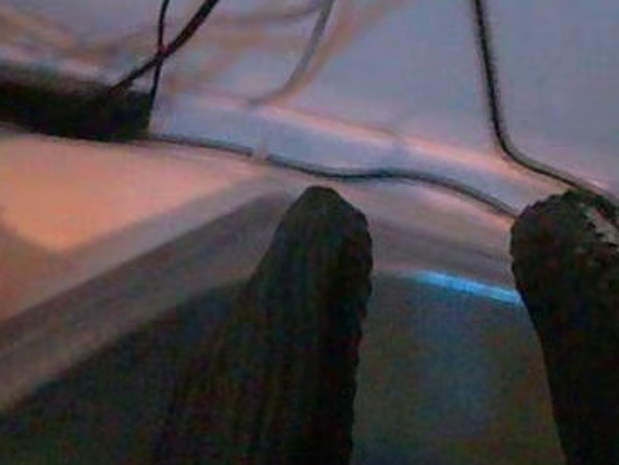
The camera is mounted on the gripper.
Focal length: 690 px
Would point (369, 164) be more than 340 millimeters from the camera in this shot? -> yes
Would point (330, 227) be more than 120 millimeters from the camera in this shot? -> no
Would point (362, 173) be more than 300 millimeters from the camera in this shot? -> yes
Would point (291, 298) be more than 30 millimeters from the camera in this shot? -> yes
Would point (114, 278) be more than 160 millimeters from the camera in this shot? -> yes
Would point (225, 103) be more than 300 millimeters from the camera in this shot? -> yes
